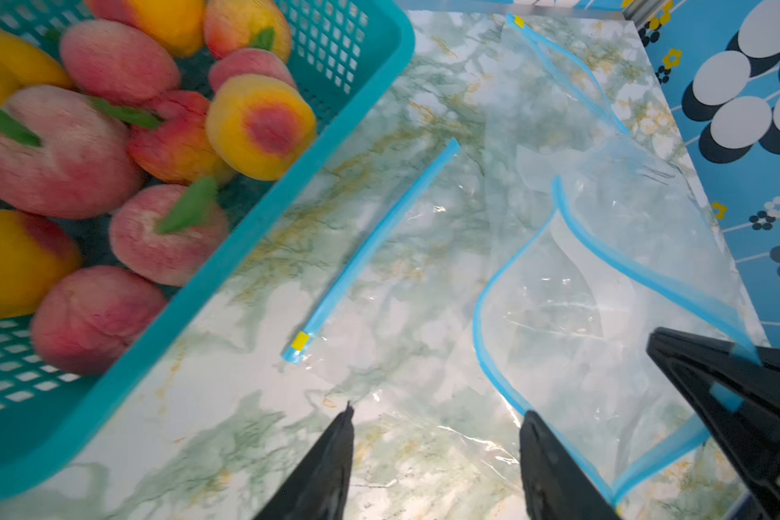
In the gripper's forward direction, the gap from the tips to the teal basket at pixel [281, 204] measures 0.119 m.
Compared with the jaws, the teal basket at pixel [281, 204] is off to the left.
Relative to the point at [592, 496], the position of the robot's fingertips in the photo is higher.
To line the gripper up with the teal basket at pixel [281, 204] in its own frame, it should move 0.094 m to the left and 0.030 m up.
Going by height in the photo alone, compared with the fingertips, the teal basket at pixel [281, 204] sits higher.
